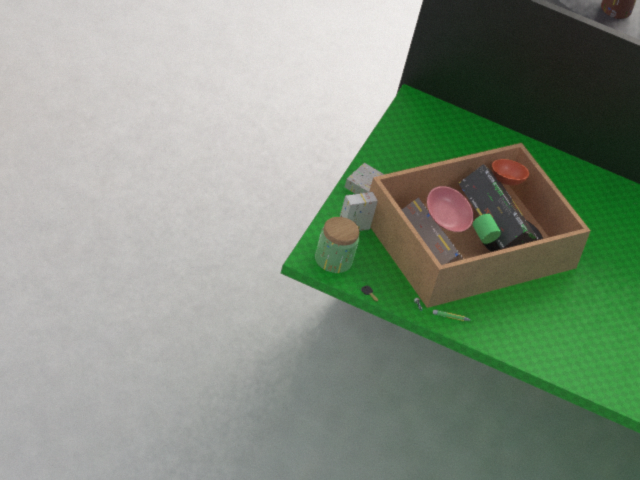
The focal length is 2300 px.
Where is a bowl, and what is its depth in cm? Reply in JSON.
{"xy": [449, 209], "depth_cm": 514.9}
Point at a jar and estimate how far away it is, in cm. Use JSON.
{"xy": [337, 245], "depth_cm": 500.4}
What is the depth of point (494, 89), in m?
5.47
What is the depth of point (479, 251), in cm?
519.7
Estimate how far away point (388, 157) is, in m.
5.37
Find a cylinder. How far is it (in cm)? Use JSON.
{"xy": [486, 228], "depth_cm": 511.0}
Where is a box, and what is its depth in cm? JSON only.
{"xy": [498, 207], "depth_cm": 516.8}
